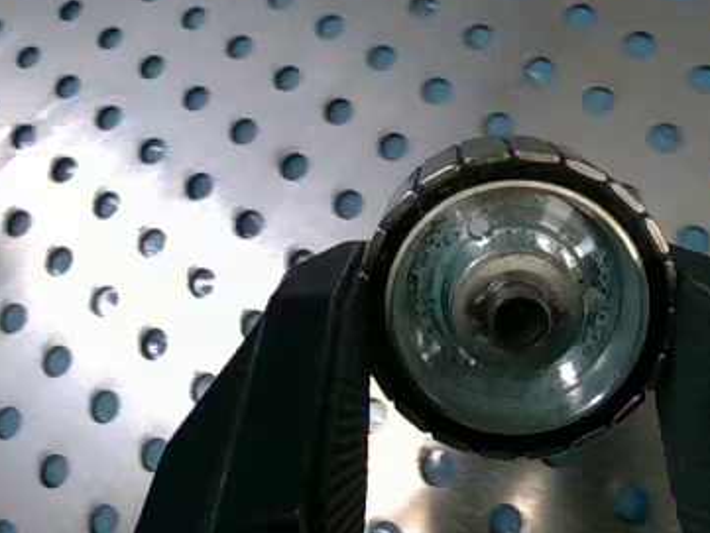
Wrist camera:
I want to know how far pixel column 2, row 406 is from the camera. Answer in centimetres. ~17.9 cm
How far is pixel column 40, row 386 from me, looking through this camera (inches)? ~7.0 in
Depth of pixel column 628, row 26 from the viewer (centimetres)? ~16.4 cm
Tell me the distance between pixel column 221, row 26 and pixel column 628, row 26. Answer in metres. ~0.097 m
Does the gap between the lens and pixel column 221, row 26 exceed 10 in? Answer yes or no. no
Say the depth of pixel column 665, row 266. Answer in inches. ~3.5 in
